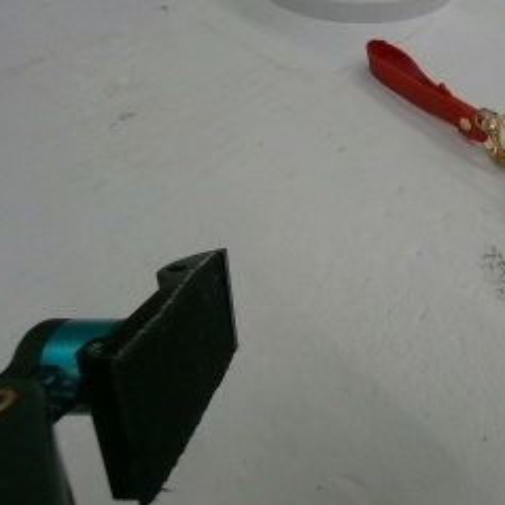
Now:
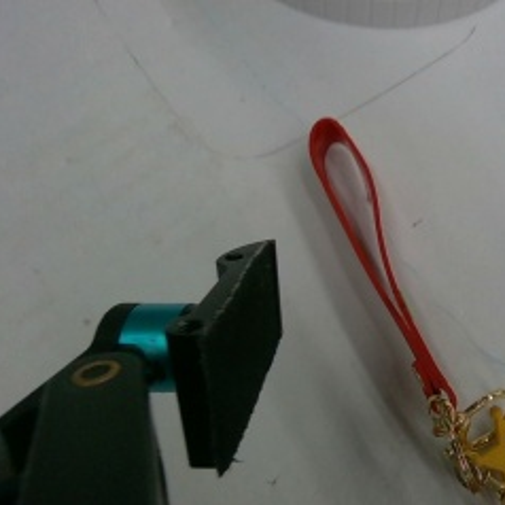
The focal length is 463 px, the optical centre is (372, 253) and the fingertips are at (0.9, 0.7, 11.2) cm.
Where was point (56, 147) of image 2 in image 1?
[212, 82]
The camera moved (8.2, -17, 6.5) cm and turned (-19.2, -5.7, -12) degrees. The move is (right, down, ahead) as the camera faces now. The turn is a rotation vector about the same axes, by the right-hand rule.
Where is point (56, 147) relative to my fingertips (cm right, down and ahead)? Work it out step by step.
In image 1: (212, 82)
Lens distortion: small
Corrected for the turn = (212, 82) rotated by (19.2, 5.7, 12) degrees = (297, -152)
Disparity in y = -152 − 147 = -299 px
Pixels from centre = -152 − 253 = -405 px
Depth = (focal length × move down − pixels from centre × move ahead) / disparity = (463 × (-17) − (-405) × 6.5) / (-299) = (-7871 − (-2632.5)) / (-299) = -5238.5 / (-299) = 17.5 cm
Right of the camera ≈ -12.1 cm
Down from the camera ≈ -4.1 cm
Offset = (right, down, depth) − fingertips = (-12.1, -4.1, 17.5) − (0.9, 0.7, 11.2) = (-13.0, -4.8, 6.3) cm
Would the fingertips close on that exact spot? no
